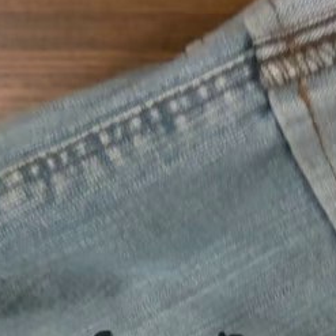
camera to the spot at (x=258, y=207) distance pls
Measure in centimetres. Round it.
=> 14
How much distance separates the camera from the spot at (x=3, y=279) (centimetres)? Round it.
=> 15
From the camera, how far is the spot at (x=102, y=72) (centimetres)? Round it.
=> 15
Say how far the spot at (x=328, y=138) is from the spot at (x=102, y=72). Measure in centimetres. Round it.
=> 8
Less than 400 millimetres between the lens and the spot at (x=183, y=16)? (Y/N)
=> Y
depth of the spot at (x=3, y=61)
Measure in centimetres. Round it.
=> 16
